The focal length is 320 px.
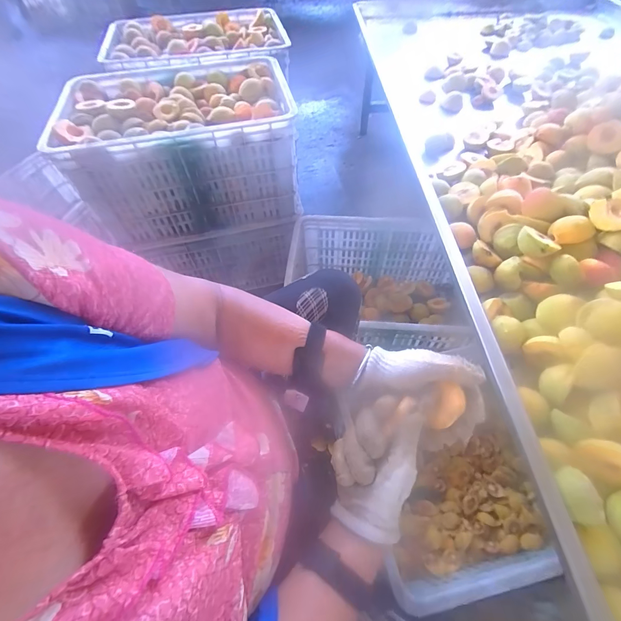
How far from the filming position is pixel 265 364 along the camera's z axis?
15.14 inches

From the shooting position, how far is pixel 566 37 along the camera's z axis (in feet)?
3.869

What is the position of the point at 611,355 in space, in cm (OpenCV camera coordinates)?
(37.9, 5.7, 39.9)

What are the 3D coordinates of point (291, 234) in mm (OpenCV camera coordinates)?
(-54, -219, 910)

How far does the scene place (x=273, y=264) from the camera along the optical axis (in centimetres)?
101.5

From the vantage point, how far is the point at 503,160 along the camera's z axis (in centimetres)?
68.7

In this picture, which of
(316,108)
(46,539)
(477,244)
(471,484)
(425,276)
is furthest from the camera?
(316,108)

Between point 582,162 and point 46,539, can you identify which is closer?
point 46,539

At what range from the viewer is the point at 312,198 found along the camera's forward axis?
4.468ft

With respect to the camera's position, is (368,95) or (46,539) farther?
(368,95)

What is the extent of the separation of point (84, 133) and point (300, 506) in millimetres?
953

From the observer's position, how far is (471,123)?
92.9cm

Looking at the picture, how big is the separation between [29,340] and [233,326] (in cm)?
20.7

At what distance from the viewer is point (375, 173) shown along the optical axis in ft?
4.691

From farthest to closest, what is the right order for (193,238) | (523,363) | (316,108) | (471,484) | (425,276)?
(316,108) → (425,276) → (193,238) → (471,484) → (523,363)

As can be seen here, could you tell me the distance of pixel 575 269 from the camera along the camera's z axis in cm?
48.1

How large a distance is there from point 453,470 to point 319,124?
1.620m

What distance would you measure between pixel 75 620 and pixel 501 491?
69.2cm

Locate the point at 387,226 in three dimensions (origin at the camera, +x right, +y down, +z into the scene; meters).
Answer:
(0.214, -0.235, 0.882)

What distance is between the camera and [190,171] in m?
0.704

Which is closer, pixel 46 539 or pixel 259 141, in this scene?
pixel 46 539

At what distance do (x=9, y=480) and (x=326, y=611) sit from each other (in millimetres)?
270

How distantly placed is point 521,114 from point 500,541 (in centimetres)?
107.4
